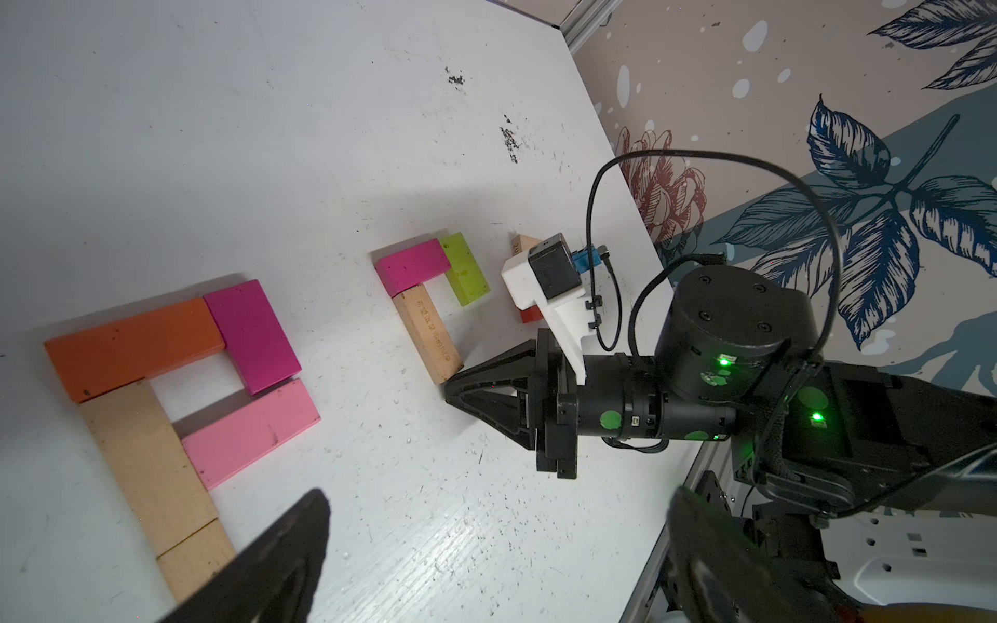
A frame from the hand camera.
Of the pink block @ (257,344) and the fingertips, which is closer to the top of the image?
the pink block @ (257,344)
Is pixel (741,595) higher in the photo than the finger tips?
no
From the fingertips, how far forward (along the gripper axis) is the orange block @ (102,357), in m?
~0.076 m
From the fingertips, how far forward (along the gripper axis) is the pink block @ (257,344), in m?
~0.112 m
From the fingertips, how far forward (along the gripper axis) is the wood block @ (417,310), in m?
~0.187 m
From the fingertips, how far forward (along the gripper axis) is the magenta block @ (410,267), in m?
~0.208 m
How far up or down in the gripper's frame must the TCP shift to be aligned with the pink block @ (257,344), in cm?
down: 2.5 cm
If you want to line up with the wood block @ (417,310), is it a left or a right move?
left
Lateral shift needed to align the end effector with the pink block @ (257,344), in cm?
left: 14.1 cm
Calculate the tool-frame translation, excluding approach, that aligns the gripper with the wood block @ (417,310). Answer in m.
left: 0.063 m, then down: 0.042 m
